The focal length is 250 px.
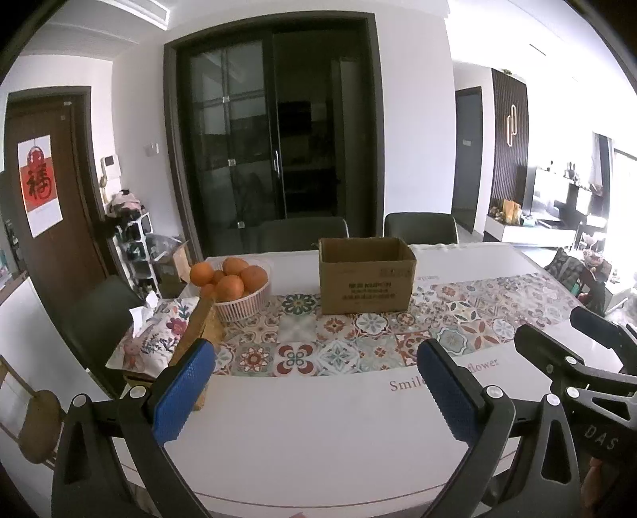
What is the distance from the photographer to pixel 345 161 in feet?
5.773

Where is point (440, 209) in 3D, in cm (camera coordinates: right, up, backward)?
(99.0, 49.1, -172.7)

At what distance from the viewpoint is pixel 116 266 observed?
1.532 m

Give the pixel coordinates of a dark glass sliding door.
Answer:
(275, 152)

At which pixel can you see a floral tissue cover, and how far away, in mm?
(153, 339), 360 mm

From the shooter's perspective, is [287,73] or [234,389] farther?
[287,73]

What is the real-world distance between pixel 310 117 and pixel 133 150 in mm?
1462

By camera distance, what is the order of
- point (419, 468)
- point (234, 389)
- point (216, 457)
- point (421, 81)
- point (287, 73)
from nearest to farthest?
point (419, 468) < point (216, 457) < point (234, 389) < point (421, 81) < point (287, 73)

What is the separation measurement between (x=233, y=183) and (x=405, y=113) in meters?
1.364

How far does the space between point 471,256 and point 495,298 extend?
297mm

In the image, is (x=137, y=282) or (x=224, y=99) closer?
(x=224, y=99)

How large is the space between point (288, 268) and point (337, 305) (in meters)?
0.303

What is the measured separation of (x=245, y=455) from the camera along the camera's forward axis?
0.313 m

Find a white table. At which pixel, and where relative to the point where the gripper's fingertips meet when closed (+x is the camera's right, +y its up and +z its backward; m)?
(319, 418), offset (0.006, -0.228, -0.249)

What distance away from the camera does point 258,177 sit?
1.696 meters

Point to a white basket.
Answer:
(243,305)

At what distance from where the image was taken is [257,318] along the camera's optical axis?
0.630 metres

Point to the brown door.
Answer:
(52,199)

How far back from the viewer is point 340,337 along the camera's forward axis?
0.557 meters

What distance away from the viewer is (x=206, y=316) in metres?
0.501

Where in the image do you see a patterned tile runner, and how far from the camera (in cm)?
(358, 335), 56.0 cm

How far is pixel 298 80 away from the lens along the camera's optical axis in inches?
55.37

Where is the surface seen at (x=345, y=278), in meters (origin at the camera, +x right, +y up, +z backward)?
(0.069, -0.017, -0.570)
